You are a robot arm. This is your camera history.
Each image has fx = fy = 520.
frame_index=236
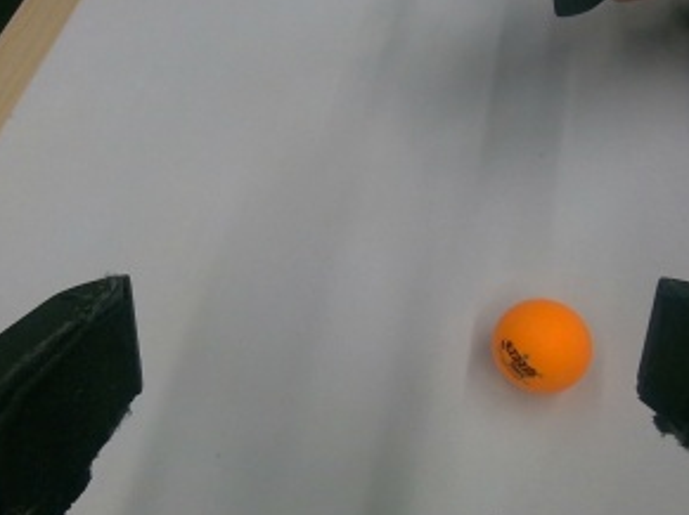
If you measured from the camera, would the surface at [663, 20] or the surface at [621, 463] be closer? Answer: The surface at [621, 463], I think.
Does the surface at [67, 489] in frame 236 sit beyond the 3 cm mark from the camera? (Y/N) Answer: Y
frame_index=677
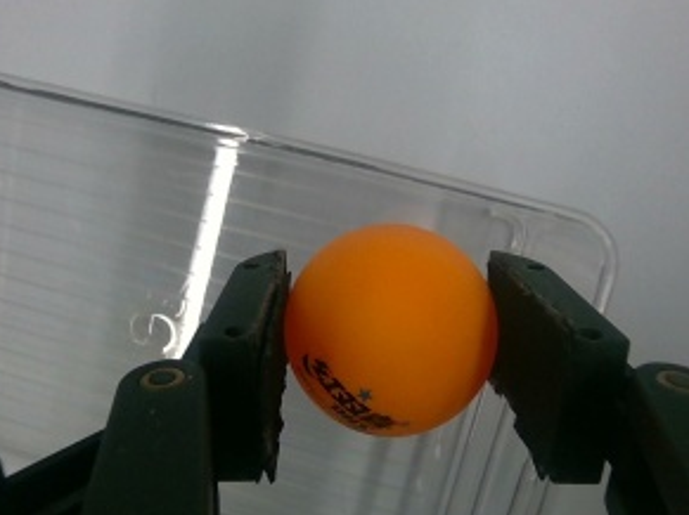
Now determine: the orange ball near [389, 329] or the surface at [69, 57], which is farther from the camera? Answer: Farther: the surface at [69, 57]
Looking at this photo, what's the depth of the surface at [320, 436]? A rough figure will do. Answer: Looks like 20 cm.
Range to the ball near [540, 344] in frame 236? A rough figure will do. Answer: Close to 21 cm.
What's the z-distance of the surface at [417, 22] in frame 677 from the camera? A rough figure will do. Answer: The surface at [417, 22] in frame 677 sits about 18 cm away.
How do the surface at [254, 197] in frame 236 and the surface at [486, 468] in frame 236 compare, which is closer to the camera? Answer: Going with the surface at [486, 468] in frame 236.
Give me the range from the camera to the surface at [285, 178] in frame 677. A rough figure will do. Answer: Somewhere near 19 cm.
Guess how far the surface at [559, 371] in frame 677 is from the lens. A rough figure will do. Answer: The camera is 7 cm from the surface at [559, 371] in frame 677.
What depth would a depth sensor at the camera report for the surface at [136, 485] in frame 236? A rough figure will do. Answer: Maybe 25 cm.
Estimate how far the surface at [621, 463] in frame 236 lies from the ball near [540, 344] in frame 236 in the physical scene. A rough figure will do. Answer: roughly 7 cm
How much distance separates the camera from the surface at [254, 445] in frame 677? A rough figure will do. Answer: It's 7 cm away.
